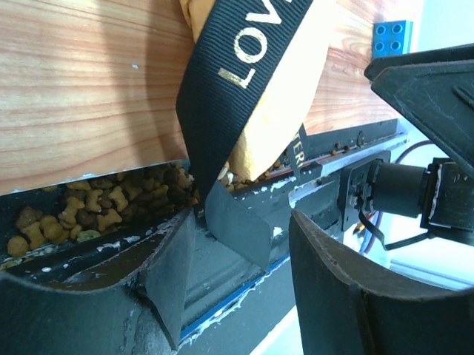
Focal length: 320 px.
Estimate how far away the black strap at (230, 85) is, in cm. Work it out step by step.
True span: about 2.5 cm
Edges: (188, 63), (257, 100)
Apparent span = sqrt((257 - 188)^2 + (100 - 63)^2) = 78 px
Distance from the camera = focal length * true span / apparent span = 320 * 2.5 / 78 = 10.3 cm
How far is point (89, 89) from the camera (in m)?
0.10
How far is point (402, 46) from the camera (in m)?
0.33
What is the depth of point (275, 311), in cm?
24.5
